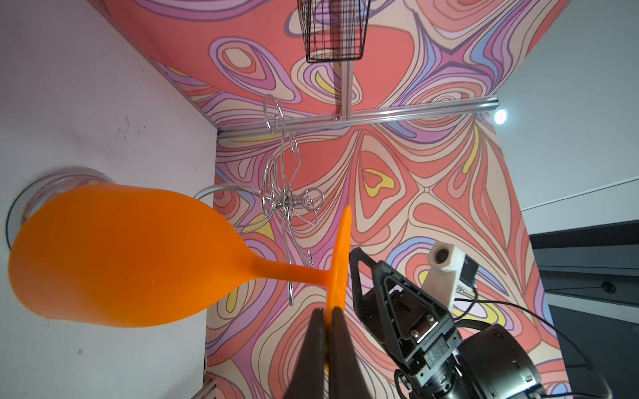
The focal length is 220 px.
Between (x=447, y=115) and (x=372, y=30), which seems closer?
(x=372, y=30)

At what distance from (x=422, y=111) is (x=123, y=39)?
80.4cm

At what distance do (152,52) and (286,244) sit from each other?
0.564 metres

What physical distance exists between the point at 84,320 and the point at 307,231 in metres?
0.605

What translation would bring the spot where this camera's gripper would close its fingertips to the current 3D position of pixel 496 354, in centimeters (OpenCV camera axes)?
(19.3, 11.2, 15.1)

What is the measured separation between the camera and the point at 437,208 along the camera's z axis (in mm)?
689

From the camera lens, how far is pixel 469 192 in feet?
2.265

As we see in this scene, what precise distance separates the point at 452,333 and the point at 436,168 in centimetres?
59.9

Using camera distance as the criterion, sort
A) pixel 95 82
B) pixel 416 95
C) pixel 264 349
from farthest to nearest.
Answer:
pixel 416 95 > pixel 264 349 > pixel 95 82

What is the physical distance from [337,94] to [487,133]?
0.510m

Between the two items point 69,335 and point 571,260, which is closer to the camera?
point 69,335

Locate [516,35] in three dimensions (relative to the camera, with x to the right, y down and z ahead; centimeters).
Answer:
(48.2, -37.4, 55.1)

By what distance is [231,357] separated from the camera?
0.650 meters

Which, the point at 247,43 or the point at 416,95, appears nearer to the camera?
the point at 247,43

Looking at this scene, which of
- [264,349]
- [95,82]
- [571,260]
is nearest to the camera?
[95,82]

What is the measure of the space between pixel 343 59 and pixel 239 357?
2.478 feet

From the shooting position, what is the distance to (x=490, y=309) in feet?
1.999

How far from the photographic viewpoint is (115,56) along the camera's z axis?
0.420m

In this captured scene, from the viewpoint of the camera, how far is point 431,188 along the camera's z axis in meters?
0.706

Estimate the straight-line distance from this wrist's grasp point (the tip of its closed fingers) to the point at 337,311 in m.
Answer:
0.014

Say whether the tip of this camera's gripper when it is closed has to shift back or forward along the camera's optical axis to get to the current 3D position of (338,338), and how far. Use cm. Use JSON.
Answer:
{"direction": "back", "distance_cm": 2.0}

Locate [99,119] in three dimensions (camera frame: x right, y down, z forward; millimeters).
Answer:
(-379, -123, 380)

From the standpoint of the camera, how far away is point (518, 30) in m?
0.540

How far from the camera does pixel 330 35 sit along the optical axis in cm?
52.1

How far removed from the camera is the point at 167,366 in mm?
478

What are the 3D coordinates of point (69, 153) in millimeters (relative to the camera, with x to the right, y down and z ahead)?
(-377, -60, 333)

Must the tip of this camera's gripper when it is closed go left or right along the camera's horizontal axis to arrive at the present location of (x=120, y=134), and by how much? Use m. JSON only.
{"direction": "left", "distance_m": 0.374}
